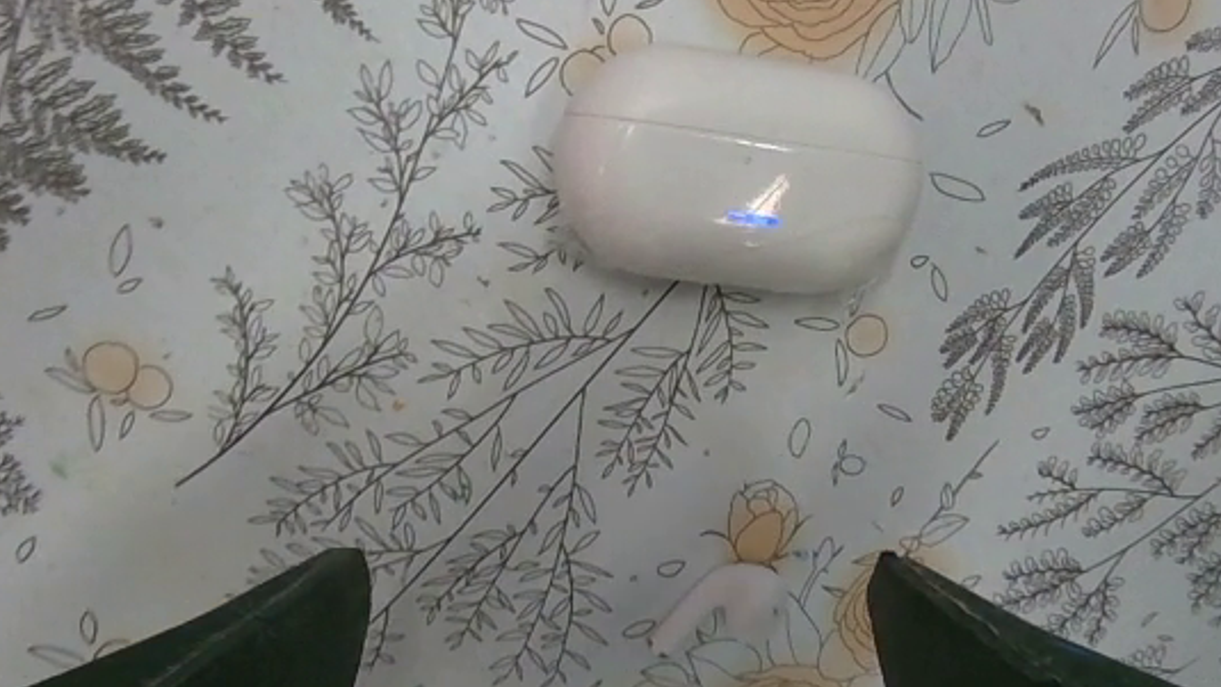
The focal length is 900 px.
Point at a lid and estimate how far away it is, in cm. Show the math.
Pixel: (770, 101)
Endpoints: (594, 76), (908, 120)
Apparent size = sqrt((908 - 594)**2 + (120 - 76)**2) = 317 px
Real size ~ 5.8 cm
Distance from the camera = focal length * real size / apparent size = 900 * 5.8 / 317 = 16.5 cm
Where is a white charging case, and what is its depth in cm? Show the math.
Pixel: (724, 170)
Endpoints: (555, 147), (919, 193)
Apparent size = sqrt((919 - 555)**2 + (193 - 147)**2) = 367 px
Real size ~ 6.7 cm
Distance from the camera = focal length * real size / apparent size = 900 * 6.7 / 367 = 16.4 cm
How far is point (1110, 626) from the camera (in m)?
0.22
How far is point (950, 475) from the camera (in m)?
0.20
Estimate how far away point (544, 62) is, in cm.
16.5
